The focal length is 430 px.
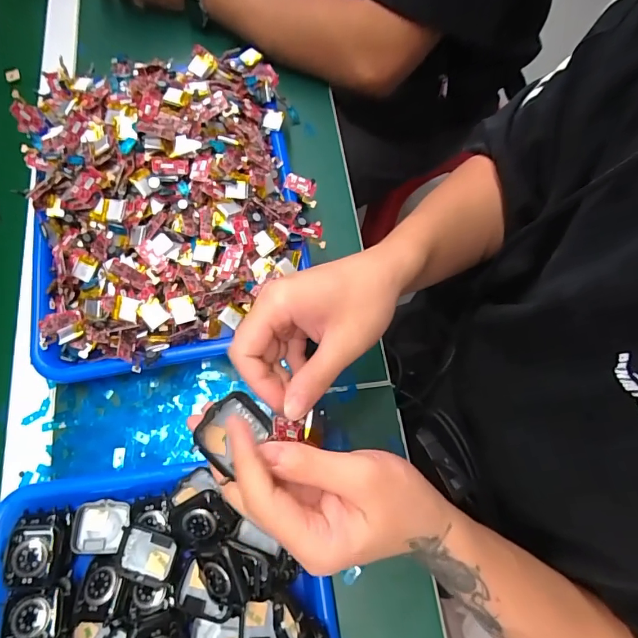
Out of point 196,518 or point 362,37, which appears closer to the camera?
point 196,518

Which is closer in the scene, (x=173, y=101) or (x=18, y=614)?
(x=18, y=614)

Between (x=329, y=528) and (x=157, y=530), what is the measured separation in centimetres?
16.6

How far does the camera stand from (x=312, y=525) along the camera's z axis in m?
0.207

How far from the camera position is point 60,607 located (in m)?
0.291

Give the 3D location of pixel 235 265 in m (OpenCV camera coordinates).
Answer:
(-0.070, -0.044, 0.351)

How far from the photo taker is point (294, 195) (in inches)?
16.22

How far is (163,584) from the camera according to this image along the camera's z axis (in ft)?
0.988

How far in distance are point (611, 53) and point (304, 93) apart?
300 millimetres

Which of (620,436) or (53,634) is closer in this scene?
(620,436)

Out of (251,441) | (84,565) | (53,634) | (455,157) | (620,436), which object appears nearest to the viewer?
(251,441)

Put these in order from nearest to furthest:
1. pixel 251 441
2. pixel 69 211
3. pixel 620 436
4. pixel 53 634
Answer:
1. pixel 251 441
2. pixel 620 436
3. pixel 53 634
4. pixel 69 211

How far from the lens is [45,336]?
0.352 meters

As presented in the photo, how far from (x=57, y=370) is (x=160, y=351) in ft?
0.287

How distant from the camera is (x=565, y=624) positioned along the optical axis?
0.855ft

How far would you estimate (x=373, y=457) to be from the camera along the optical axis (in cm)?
23.3

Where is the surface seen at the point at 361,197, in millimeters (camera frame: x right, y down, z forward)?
(70, -207, 744)

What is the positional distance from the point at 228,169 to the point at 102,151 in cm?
11.0

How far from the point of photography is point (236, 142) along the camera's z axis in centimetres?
38.3

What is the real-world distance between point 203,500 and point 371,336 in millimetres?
171

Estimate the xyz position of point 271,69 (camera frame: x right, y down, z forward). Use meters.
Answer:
(-0.052, -0.261, 0.452)

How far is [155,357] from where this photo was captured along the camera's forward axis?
34.3 cm

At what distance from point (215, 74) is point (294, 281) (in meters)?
0.304
